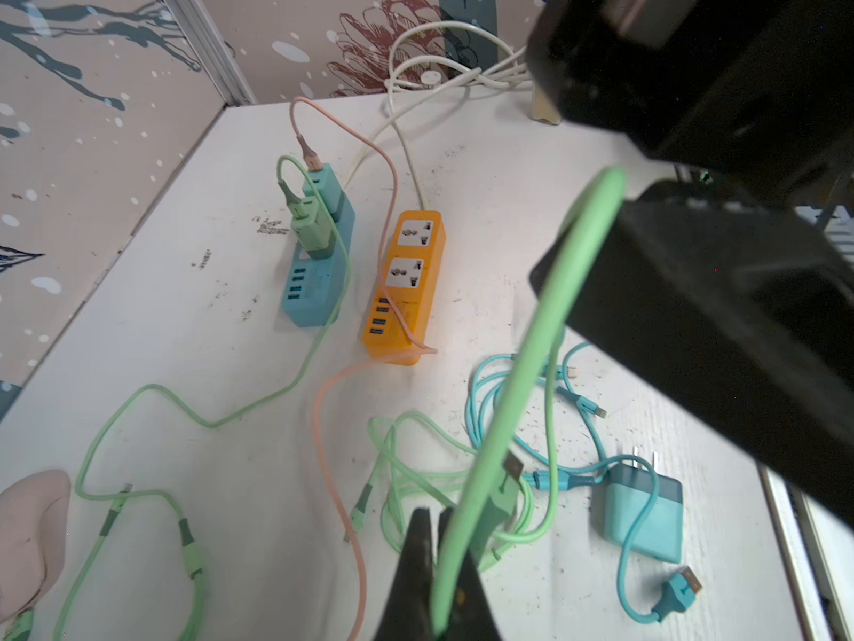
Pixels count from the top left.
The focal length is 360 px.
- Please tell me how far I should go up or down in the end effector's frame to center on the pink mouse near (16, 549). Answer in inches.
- 7.6 inches down.
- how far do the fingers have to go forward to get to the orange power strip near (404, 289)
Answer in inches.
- 10.0 inches.
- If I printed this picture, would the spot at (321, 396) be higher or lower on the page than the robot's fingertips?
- Higher.
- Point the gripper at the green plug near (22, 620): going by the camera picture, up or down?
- Down.
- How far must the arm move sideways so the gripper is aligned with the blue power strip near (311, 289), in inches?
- 4.8 inches left.
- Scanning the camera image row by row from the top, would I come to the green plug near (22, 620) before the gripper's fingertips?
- No.
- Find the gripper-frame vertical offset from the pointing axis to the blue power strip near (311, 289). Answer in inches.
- 2.2 inches down.
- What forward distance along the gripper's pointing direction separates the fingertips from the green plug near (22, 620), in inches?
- 3.3 inches.
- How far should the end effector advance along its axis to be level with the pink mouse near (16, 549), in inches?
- 4.3 inches.
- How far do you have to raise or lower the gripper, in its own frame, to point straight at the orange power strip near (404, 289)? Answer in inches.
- 1.9 inches down.
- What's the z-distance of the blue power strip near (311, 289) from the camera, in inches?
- 14.3 inches.
